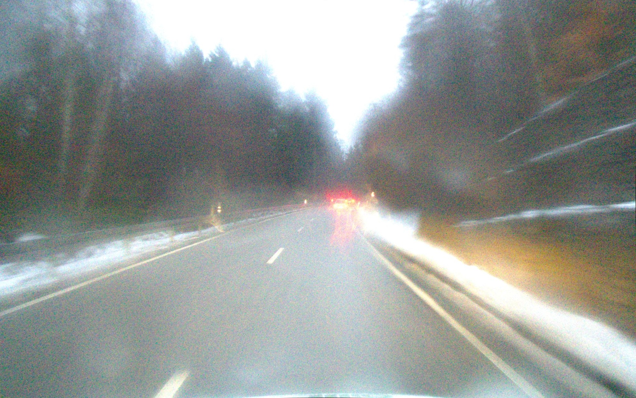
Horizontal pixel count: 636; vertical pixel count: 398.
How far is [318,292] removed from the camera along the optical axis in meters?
9.13

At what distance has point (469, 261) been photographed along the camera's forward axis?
1128 cm

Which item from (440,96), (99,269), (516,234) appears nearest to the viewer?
(516,234)

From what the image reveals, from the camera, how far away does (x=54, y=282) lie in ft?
32.9

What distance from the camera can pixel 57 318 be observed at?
7.15m

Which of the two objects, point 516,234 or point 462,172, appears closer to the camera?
point 516,234

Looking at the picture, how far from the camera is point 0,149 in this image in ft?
56.7

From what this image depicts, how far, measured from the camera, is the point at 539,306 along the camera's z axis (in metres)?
7.03

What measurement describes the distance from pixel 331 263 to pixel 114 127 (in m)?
14.3

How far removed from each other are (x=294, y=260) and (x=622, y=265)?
29.5 ft

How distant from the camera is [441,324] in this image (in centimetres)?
685

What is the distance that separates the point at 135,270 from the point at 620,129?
31.7ft

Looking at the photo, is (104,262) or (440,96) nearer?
(104,262)

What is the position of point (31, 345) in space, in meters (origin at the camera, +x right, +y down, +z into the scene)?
(-3.16, 1.55, 5.80)

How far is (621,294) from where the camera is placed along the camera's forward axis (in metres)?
5.68

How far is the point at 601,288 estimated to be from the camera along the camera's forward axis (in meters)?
5.97

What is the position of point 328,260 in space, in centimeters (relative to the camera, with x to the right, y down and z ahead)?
(14, 161, 1404)

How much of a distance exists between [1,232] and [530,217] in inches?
468

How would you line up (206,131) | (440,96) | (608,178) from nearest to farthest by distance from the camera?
1. (608,178)
2. (440,96)
3. (206,131)

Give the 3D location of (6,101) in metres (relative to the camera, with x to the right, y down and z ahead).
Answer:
(-9.24, -2.60, 15.59)

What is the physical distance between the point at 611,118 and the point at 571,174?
88 centimetres

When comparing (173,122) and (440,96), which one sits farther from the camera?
(173,122)

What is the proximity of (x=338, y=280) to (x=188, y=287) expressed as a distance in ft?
9.25
